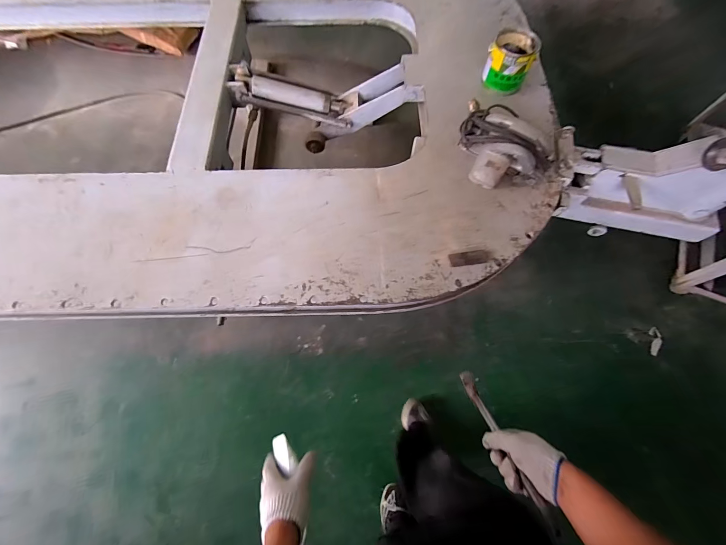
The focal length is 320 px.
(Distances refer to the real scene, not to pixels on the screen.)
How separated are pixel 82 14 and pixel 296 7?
1141mm

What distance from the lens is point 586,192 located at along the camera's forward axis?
1161 mm

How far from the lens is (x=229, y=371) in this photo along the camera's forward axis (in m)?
1.419

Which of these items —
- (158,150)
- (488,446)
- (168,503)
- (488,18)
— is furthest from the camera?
(158,150)

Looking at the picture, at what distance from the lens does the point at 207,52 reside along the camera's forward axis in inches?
55.07

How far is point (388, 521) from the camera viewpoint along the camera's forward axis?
3.726ft

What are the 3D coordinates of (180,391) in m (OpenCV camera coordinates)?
(-0.807, 0.527, 1.401)

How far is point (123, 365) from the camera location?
1.410 metres

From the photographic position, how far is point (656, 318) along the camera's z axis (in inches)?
53.63

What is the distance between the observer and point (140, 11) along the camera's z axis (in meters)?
1.628

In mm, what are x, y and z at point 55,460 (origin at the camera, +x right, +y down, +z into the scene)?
(-1284, 783, 1324)

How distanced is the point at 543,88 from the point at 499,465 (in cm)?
134.5

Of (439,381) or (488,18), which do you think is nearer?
(439,381)

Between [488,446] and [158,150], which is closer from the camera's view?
[488,446]

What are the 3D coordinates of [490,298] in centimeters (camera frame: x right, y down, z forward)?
(56.5, 11.4, 140.1)

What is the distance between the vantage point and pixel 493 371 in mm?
1345

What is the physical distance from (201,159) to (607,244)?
1870mm

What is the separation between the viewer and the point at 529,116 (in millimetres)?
1228

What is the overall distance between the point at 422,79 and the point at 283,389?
1.422 meters

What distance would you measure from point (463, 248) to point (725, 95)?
1818 mm

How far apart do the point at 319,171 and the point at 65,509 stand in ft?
5.421

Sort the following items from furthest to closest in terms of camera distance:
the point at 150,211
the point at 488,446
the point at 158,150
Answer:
the point at 158,150
the point at 150,211
the point at 488,446

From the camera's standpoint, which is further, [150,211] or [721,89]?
[721,89]
